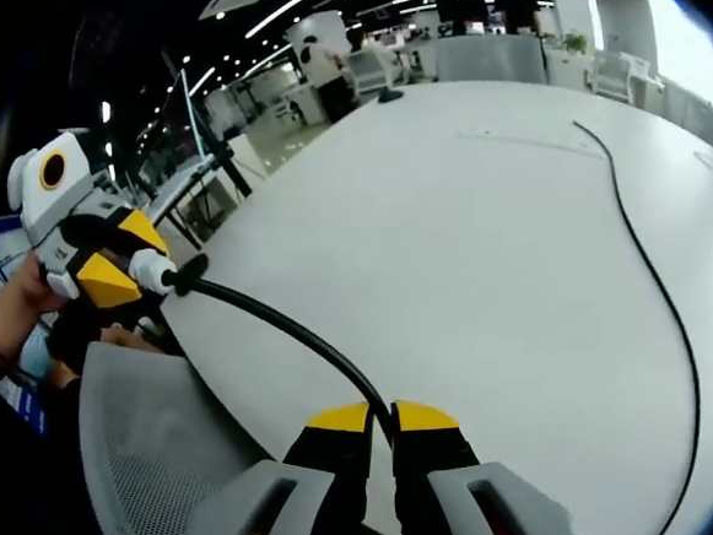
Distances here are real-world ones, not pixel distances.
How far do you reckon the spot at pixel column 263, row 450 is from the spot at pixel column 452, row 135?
59.7 cm
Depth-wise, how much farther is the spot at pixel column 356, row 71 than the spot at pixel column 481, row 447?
225.1 cm
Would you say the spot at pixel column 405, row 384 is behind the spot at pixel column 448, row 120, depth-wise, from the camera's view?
nope
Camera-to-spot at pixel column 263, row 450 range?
20.8 cm
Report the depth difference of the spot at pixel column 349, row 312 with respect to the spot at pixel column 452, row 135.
-18.8 cm
